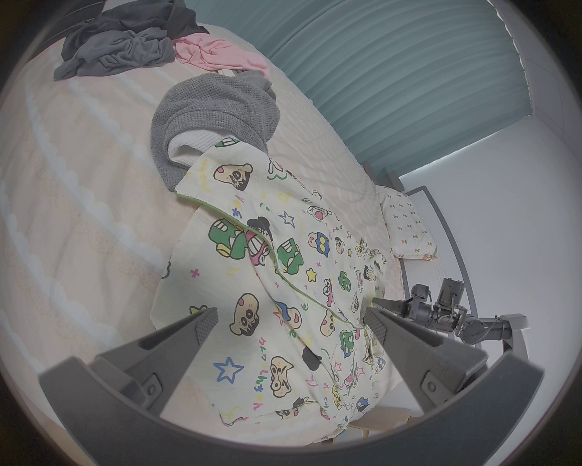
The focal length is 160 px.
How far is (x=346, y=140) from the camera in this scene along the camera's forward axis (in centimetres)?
131.5

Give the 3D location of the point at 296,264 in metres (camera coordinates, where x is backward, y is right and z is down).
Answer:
(-0.216, 0.009, 0.045)

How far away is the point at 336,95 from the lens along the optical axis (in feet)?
3.29

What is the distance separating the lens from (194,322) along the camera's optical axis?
0.212ft

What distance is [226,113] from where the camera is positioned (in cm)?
13.4

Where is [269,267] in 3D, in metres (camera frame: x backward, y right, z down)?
(-0.181, -0.024, 0.041)

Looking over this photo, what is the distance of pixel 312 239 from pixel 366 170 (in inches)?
61.40

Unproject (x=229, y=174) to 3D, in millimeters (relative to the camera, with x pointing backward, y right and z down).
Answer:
(-168, -69, -67)

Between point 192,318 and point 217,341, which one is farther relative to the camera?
point 217,341

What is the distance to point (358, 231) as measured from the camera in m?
0.48

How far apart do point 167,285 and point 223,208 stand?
0.09 meters

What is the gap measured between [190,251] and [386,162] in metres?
1.87

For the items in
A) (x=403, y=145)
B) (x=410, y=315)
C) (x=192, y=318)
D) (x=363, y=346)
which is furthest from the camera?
(x=403, y=145)

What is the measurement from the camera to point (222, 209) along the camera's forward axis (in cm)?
14.0

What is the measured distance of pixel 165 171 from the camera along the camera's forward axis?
0.417ft

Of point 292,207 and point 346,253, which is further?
point 346,253

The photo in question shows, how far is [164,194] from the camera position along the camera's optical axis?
13.0 cm

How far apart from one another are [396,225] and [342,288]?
901mm

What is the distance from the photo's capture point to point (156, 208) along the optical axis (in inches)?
4.79

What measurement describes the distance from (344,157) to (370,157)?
886mm

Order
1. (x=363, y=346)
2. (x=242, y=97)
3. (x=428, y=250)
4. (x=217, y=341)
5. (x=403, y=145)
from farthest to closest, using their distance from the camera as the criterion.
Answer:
(x=403, y=145), (x=428, y=250), (x=363, y=346), (x=242, y=97), (x=217, y=341)

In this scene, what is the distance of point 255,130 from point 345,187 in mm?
459

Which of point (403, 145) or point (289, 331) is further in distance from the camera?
point (403, 145)
